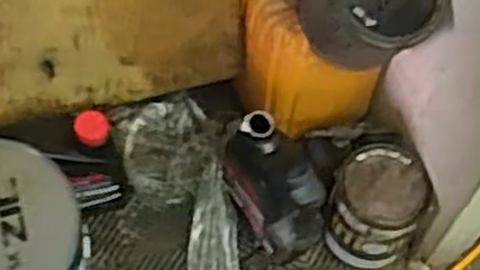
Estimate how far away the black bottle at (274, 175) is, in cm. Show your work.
Opposite edges: (242, 118), (314, 242)
Real size ~ 25.4 cm
Apparent size = sqrt((314 - 242)**2 + (242 - 118)**2) = 143 px
Focal length ~ 810 px
Distance from the camera = focal length * real size / apparent size = 810 * 25.4 / 143 = 143.9 cm
